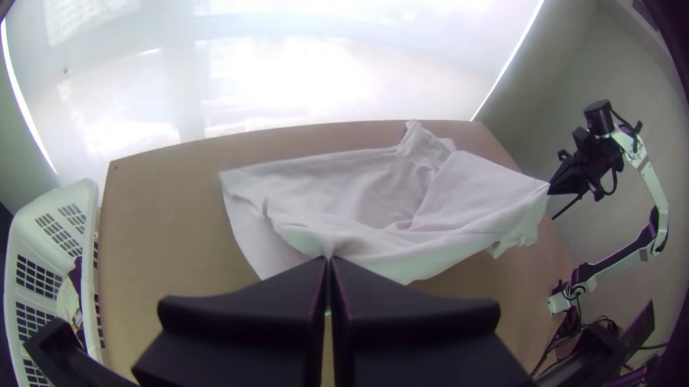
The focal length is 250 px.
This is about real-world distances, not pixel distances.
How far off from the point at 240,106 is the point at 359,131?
0.378 metres

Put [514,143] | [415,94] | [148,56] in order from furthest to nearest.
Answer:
[514,143] > [415,94] > [148,56]

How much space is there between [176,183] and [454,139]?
2.458 ft

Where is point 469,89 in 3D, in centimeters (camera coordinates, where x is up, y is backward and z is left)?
(50.9, -94.0, -66.7)

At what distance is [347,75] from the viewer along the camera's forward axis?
73.1 centimetres

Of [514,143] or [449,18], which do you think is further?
[514,143]

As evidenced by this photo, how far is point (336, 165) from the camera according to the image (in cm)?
47.4

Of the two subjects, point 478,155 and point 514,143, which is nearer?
point 478,155

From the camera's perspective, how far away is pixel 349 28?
1.927ft

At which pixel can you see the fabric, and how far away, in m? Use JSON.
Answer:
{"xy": [344, 208], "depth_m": 0.409}

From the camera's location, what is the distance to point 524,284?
43.0cm

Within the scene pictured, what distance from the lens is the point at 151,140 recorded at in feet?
2.052

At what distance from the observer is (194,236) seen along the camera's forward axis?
1.162ft

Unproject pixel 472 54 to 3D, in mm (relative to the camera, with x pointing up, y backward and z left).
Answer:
(595, -760, -598)

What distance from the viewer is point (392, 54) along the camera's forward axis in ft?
2.310

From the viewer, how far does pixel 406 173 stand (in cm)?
50.6

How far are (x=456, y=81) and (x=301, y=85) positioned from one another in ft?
2.215

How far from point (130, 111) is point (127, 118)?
0.093 ft
